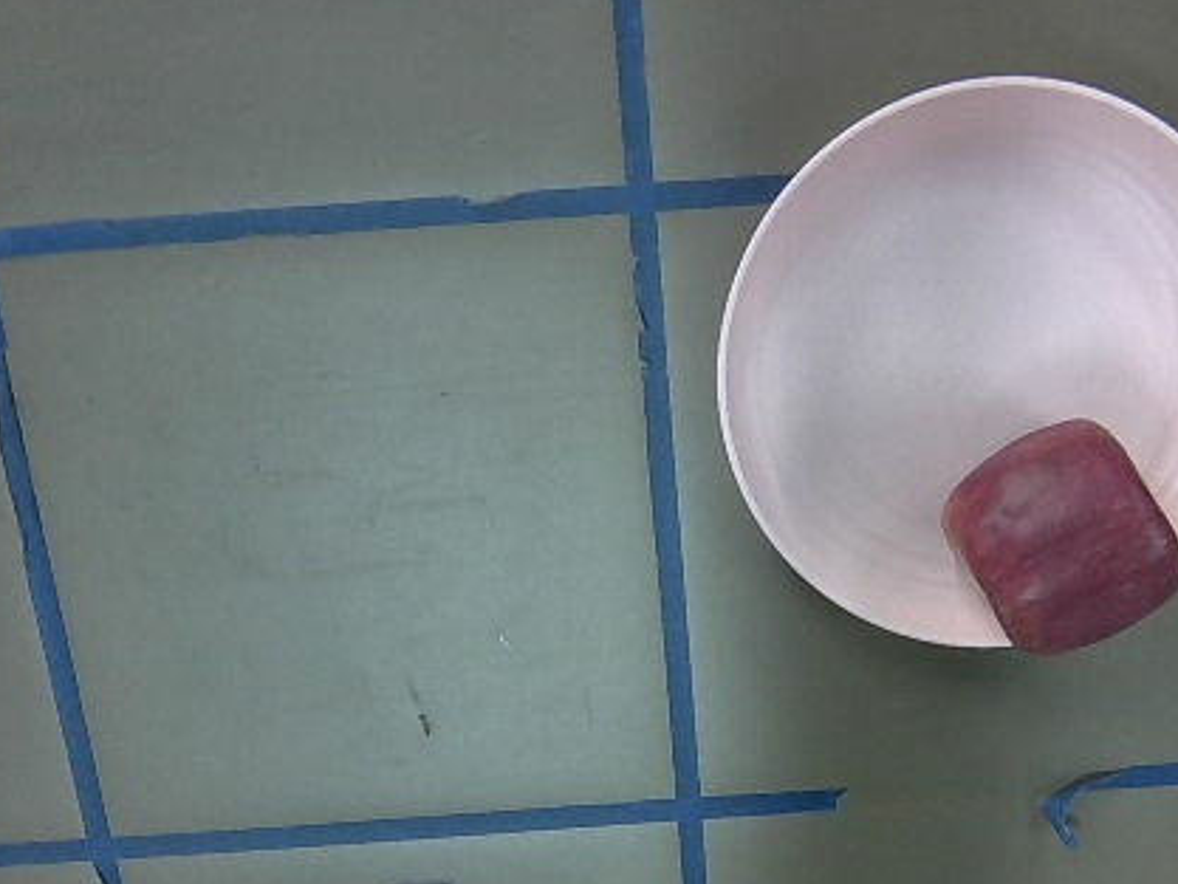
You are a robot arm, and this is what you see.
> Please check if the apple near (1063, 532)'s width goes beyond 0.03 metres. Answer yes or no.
Yes.
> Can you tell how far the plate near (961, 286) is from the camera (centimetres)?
Approximately 47.4 centimetres.
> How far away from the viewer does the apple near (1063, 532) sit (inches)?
Approximately 16.9 inches.
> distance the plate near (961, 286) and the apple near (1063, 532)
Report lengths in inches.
Approximately 4.1 inches.
